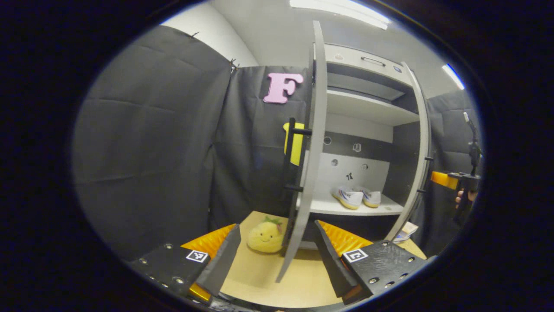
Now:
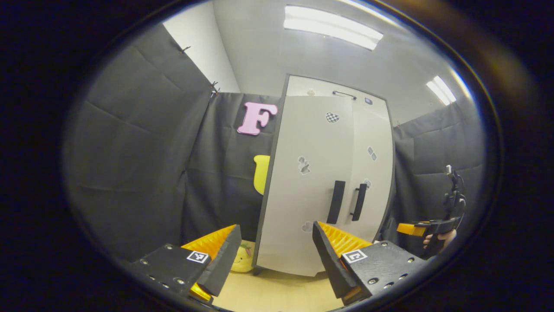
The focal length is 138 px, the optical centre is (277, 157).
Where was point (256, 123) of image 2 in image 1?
[282, 92]
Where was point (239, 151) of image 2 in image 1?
[267, 120]
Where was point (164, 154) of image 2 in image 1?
[188, 130]
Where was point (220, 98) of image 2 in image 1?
[242, 72]
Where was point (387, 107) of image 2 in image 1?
[416, 78]
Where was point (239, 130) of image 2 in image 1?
[265, 99]
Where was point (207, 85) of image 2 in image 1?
[225, 62]
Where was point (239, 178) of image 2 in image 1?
[269, 147]
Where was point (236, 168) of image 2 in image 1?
[265, 138]
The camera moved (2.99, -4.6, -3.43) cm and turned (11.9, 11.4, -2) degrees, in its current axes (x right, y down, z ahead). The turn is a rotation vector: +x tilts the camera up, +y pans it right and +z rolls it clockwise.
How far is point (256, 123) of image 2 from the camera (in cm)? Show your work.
Same point in image 1: (282, 92)
Lens distortion: too large to triangulate
Depth by eye ≈ 105.1 cm
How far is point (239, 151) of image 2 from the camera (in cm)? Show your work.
Same point in image 1: (267, 120)
Lens distortion: too large to triangulate
Depth by eye ≈ 100.7 cm
